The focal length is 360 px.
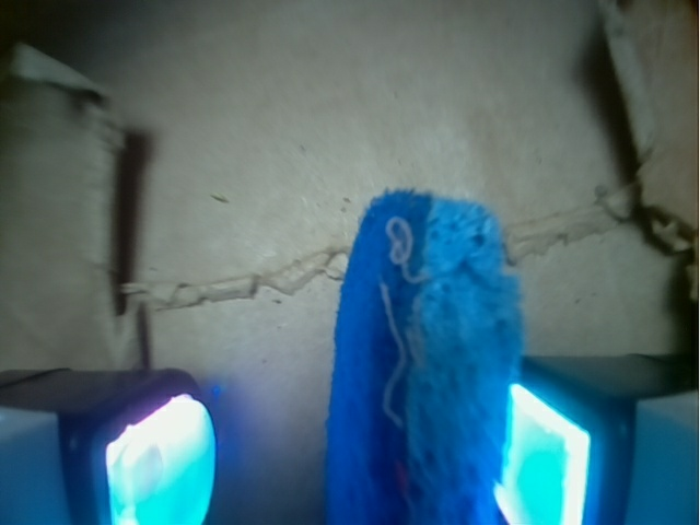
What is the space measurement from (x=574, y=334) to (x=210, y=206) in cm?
7.5

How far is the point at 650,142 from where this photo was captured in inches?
2.43

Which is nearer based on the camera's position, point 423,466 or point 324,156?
point 423,466

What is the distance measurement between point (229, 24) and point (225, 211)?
45mm

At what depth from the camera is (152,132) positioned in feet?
0.261

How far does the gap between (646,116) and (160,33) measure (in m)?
0.106

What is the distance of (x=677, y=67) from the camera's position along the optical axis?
0.207 ft

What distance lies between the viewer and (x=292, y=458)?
67mm

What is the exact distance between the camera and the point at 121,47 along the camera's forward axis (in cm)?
8.2

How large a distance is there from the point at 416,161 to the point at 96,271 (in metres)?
0.070

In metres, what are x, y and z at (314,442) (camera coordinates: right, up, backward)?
(-0.003, -0.033, -0.067)

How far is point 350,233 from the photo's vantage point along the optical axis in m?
0.072

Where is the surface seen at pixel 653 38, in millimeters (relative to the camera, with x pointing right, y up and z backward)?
(66, 47, -64)

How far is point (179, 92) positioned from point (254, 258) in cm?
4.3

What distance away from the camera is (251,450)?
6.8cm

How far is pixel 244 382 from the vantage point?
0.228 ft

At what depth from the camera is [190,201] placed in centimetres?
7.6

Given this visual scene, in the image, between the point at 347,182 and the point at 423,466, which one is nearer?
the point at 423,466

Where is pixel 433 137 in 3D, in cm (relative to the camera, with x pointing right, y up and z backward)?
(2.0, 2.7, -7.3)

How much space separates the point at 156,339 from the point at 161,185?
0.033 metres

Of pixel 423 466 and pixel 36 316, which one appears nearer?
pixel 423 466
